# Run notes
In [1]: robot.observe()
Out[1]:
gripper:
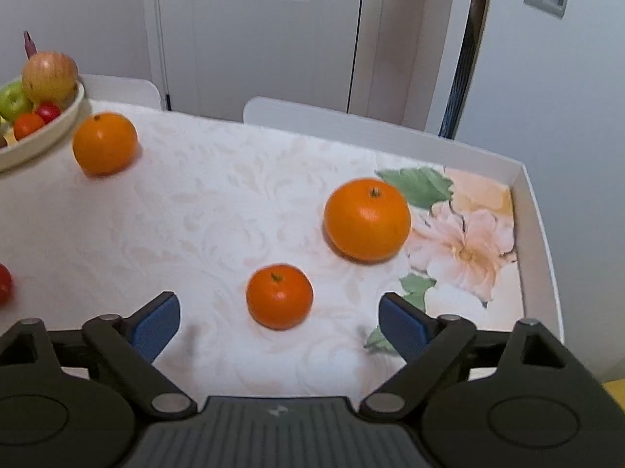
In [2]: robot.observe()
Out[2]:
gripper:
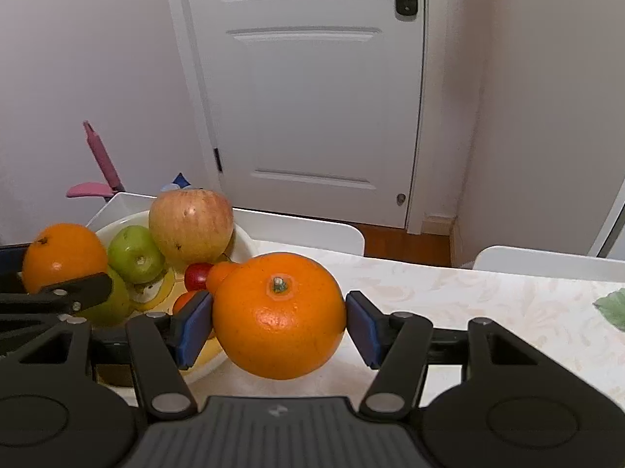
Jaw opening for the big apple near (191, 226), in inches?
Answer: Around 2.7 inches, I'd say.
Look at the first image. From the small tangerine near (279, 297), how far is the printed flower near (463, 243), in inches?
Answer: About 6.2 inches apart.
